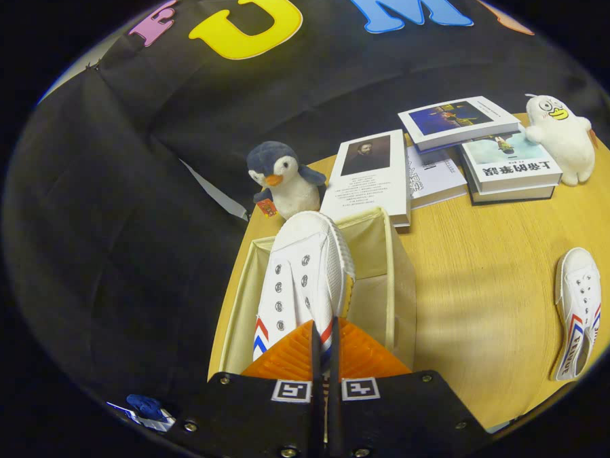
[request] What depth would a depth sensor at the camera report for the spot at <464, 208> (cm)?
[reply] 31.4
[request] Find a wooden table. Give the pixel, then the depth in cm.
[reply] <481, 273>, 24.3 cm
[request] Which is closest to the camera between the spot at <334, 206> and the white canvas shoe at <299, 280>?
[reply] white canvas shoe at <299, 280>
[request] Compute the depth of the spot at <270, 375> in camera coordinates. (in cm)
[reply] 7.7
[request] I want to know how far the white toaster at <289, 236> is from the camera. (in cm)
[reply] White toaster not visible.
